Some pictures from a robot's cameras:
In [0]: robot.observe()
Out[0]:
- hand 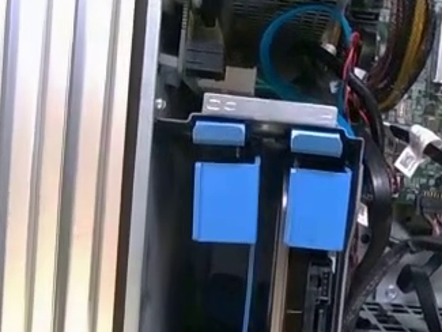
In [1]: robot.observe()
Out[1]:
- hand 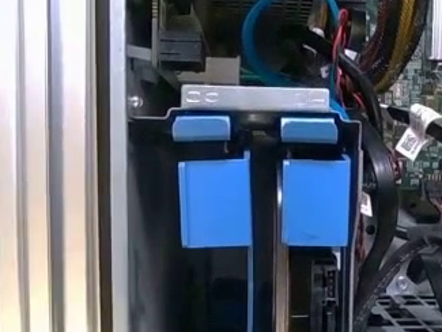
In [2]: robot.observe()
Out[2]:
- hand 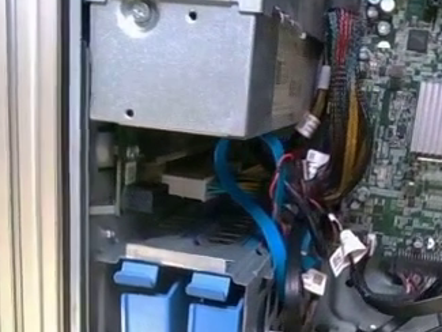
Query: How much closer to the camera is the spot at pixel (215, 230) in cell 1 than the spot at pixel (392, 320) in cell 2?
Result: 16.7 cm.
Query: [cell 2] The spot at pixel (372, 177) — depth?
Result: 32.5 cm.
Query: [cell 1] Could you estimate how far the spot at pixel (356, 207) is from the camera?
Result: 16.8 cm.
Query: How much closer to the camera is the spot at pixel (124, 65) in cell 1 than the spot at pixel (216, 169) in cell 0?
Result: 2.5 cm.
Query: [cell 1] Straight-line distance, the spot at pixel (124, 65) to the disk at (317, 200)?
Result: 6.6 cm.
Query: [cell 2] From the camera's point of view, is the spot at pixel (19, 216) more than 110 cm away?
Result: No.
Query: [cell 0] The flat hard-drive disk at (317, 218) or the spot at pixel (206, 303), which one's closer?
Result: The flat hard-drive disk at (317, 218).
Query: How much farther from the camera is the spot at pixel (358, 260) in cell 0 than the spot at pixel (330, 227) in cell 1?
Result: 6.3 cm.
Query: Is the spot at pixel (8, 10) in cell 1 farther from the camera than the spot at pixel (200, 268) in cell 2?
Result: Yes.
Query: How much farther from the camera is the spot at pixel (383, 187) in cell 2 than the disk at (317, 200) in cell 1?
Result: 16.4 cm.
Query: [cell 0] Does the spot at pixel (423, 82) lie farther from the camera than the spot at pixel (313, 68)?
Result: Yes.
